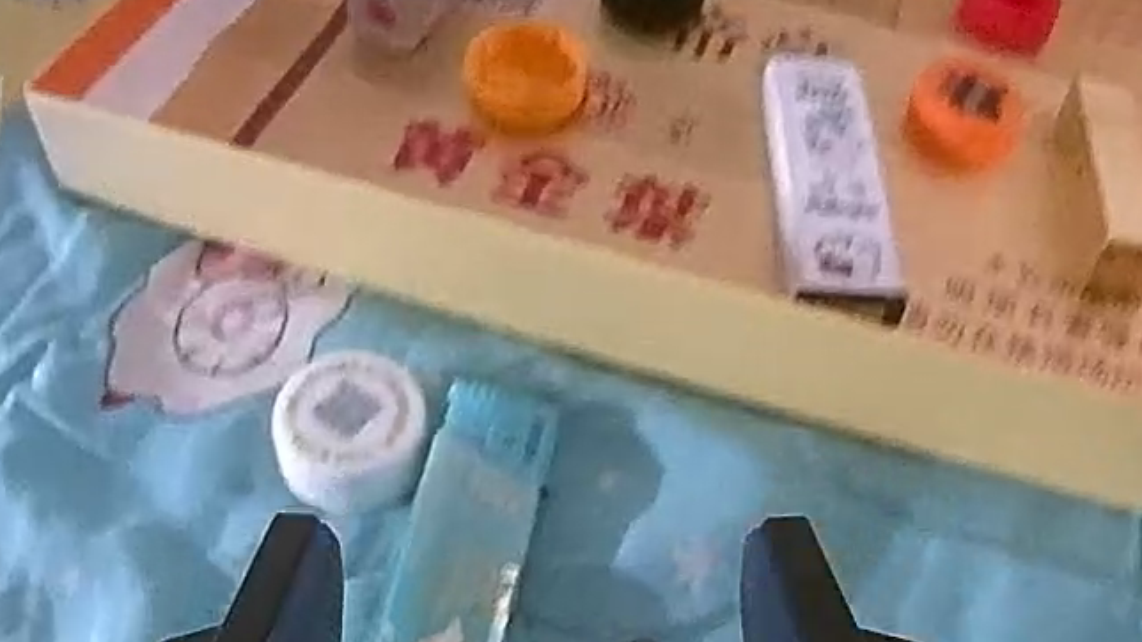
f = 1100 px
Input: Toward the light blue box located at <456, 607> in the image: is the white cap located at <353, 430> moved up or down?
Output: down
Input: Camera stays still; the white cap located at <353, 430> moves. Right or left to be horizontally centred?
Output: right
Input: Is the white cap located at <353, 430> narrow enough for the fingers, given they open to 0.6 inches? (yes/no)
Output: No
